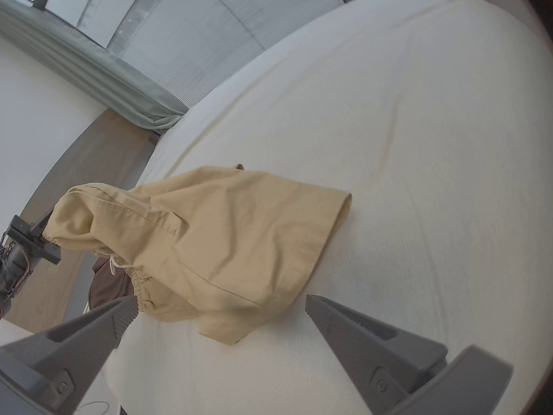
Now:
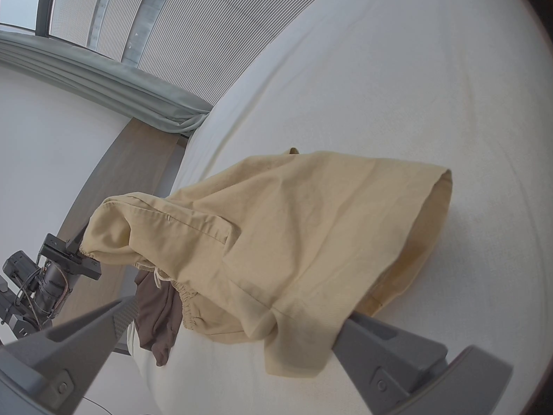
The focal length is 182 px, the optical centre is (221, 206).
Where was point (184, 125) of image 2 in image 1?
[158, 123]
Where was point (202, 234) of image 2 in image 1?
[156, 226]
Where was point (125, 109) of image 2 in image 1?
[103, 97]
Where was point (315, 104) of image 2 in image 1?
[268, 128]
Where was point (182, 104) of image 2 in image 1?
[159, 103]
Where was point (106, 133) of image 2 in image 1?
[80, 120]
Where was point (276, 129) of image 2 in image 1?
[234, 145]
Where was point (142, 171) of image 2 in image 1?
[111, 162]
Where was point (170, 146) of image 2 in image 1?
[141, 142]
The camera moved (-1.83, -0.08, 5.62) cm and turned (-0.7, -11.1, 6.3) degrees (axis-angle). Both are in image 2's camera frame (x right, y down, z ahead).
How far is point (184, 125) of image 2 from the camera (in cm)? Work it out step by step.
In image 1: (158, 123)
Lens distortion: too large to triangulate
Depth ≈ 122.0 cm
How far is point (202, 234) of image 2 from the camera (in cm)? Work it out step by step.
In image 1: (156, 226)
Lens distortion: small
Without the rotation = (156, 226) rotated by (0.7, 11.1, -6.3) degrees = (196, 228)
Parallax in x = 196 - 202 = -6 px, too small to triangulate
Depth ≈ 21.9 cm
